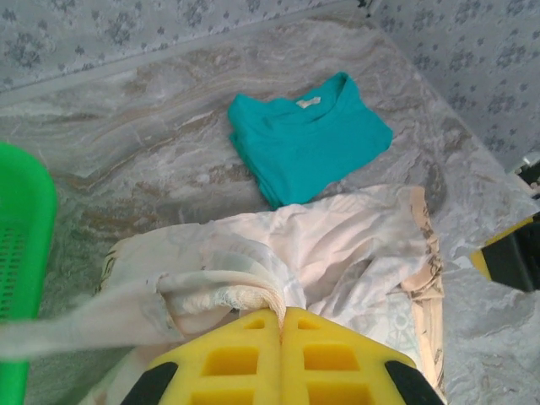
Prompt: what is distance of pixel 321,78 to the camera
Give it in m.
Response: 0.562 metres.

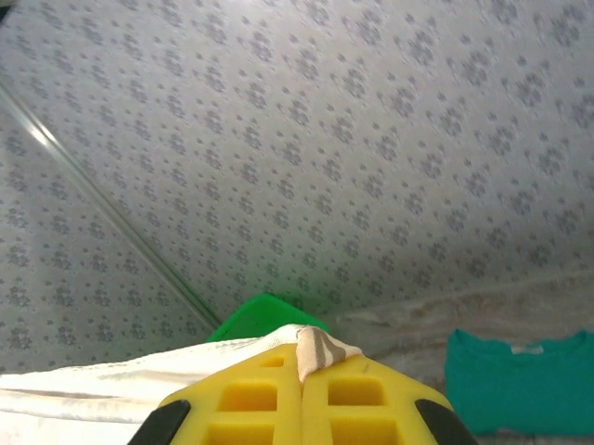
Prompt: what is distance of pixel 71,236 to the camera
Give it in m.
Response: 0.873 metres.

